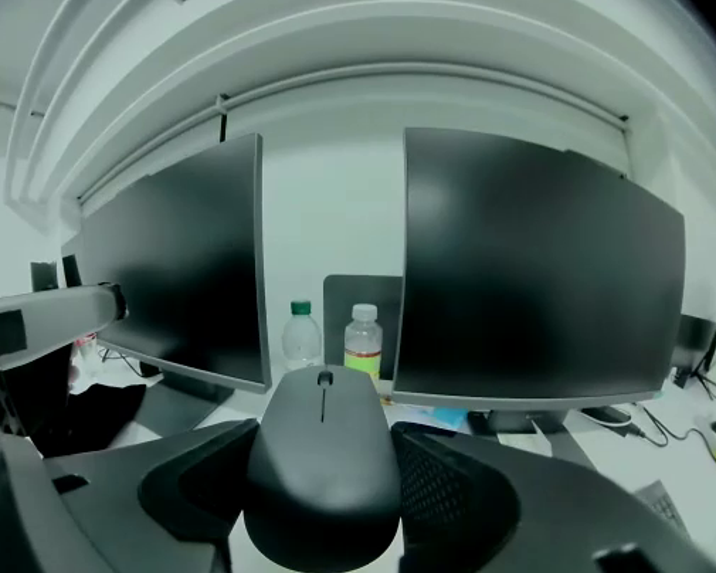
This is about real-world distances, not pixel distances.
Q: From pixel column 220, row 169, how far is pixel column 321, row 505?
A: About 30cm, straight-line.
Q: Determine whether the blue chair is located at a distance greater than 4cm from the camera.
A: The camera can't see the blue chair from here.
